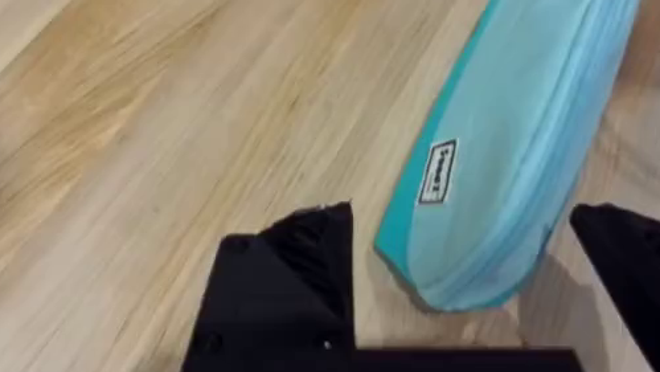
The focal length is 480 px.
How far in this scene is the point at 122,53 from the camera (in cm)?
31.6

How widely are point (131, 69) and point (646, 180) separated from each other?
1.058 ft

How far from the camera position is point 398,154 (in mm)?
285

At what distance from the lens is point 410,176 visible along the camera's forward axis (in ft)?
0.81

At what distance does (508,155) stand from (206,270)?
16.5 cm

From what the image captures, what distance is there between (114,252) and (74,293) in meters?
0.03

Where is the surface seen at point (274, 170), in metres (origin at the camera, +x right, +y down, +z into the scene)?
(-0.032, -0.009, 0.283)

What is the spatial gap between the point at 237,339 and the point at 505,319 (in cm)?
16.8

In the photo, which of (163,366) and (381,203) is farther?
(381,203)

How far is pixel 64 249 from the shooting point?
268 mm

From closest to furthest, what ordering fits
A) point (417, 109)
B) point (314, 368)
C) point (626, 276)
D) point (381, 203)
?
point (314, 368), point (626, 276), point (381, 203), point (417, 109)

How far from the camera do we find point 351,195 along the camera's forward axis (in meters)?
0.28

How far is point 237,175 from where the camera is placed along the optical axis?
282mm

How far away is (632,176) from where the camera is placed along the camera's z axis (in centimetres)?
27.7

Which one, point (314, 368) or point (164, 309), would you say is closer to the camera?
point (314, 368)

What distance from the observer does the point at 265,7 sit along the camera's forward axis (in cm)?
32.9

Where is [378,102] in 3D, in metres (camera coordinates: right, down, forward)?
(0.031, -0.052, 0.299)

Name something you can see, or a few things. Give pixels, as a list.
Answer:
- bag (516, 122)
